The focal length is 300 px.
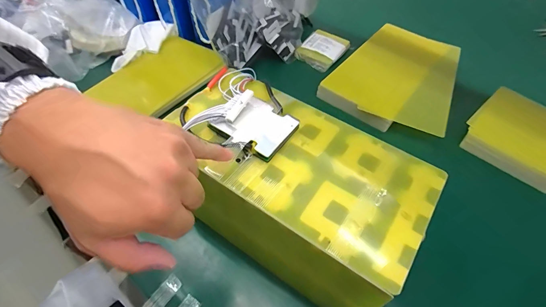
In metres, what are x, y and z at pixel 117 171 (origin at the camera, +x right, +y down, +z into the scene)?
(-0.091, 0.011, 0.176)

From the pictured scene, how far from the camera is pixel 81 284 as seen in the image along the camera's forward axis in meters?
0.495

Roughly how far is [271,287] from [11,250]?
55.9cm

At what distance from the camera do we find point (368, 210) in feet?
0.875

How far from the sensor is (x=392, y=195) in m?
0.277

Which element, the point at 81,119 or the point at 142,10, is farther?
the point at 142,10

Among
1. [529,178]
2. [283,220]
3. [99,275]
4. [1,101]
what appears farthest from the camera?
[99,275]

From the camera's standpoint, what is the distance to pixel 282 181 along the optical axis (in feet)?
0.932

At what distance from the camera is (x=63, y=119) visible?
7.03 inches

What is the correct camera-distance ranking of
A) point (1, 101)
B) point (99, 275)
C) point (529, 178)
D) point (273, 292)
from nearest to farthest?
point (1, 101) < point (273, 292) < point (529, 178) < point (99, 275)

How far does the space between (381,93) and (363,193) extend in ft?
1.106

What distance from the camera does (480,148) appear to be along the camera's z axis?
0.475 meters

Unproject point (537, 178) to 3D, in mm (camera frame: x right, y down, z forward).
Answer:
(386, 36, 437)

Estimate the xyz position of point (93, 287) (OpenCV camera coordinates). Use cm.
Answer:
(-29.5, 22.0, 49.1)

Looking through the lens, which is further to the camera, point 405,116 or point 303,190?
point 405,116

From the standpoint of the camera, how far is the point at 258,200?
0.270 metres

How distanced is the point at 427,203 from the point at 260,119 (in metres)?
0.179

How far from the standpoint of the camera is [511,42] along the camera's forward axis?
69.5 centimetres

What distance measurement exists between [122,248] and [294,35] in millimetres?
527

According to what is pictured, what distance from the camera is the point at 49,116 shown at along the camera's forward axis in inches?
6.96

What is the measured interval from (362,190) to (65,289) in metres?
0.508

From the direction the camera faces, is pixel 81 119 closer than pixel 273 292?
Yes

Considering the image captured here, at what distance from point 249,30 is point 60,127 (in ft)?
1.544
